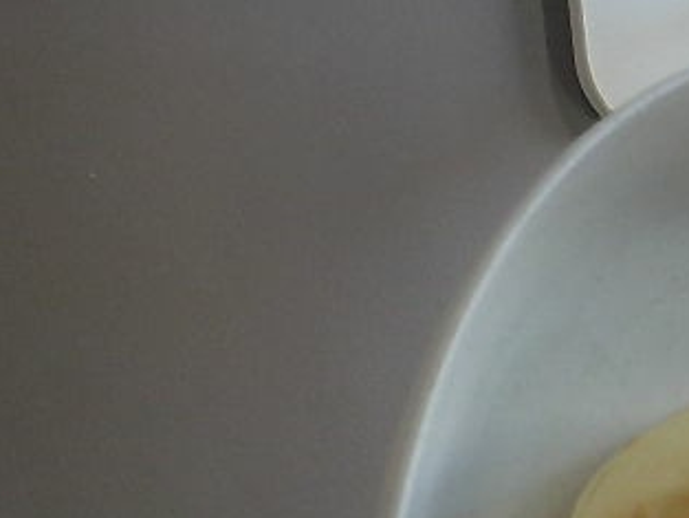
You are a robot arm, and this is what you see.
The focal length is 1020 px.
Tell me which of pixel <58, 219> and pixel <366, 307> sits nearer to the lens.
pixel <58, 219>
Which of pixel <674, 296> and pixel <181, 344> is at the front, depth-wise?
pixel <674, 296>
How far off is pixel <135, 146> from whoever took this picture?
34.3 cm
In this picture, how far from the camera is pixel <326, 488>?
36.4 cm
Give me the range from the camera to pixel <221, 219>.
35.5 cm
